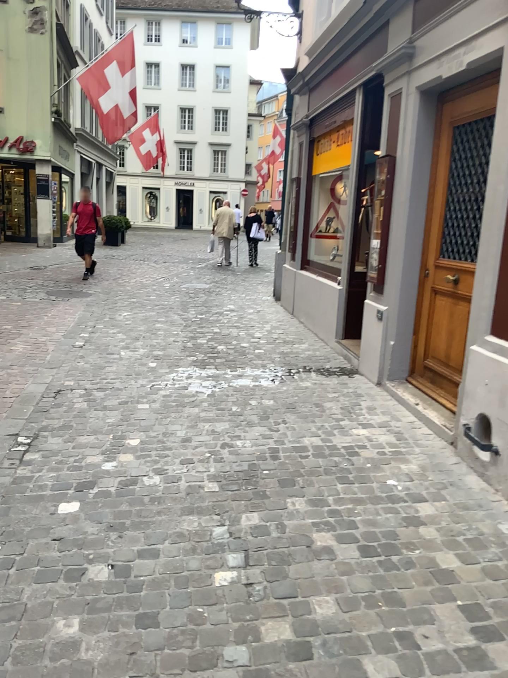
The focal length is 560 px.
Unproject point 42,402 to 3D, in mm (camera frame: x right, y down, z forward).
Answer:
(-1524, 513, 4066)

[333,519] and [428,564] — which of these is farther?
[333,519]

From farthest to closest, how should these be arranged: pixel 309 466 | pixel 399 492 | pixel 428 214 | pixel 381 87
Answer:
pixel 381 87
pixel 428 214
pixel 309 466
pixel 399 492

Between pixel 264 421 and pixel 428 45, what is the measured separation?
281 cm

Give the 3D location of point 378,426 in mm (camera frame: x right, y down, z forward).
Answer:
(839, 634, 3760)

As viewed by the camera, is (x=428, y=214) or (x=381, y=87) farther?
(x=381, y=87)

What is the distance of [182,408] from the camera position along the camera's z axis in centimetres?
403

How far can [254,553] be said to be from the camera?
93.4 inches

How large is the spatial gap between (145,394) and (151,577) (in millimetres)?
2161

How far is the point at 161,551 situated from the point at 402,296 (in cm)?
286

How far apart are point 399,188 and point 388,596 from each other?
10.2ft

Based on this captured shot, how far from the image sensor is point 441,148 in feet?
13.6

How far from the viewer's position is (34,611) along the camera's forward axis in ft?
6.62

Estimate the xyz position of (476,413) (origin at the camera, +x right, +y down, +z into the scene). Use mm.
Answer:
(1293, 472, 3254)

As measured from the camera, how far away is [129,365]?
495 centimetres

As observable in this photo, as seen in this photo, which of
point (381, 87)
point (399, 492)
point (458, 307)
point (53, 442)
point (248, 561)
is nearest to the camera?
point (248, 561)

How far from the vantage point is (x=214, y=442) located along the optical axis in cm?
349

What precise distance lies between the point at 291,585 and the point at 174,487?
94 cm

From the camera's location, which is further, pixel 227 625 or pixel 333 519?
pixel 333 519

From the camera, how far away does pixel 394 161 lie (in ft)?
14.6

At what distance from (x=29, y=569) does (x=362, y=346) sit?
3274 mm

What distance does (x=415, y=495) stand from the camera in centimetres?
287

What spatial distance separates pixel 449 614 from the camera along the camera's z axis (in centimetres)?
203
